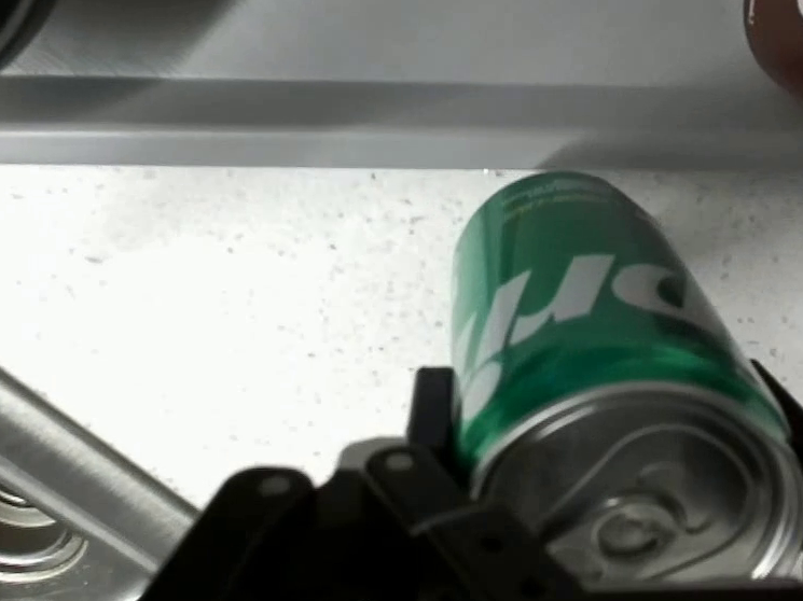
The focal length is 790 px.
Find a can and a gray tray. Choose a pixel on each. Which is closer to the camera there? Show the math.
Can: at (624, 432), depth ≈ 12.8 cm
Gray tray: at (361, 55), depth ≈ 21.7 cm
Depths: 12.8 < 21.7
Closer to the camera: can
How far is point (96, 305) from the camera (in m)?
0.260
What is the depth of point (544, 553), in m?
0.091
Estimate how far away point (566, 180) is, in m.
0.199
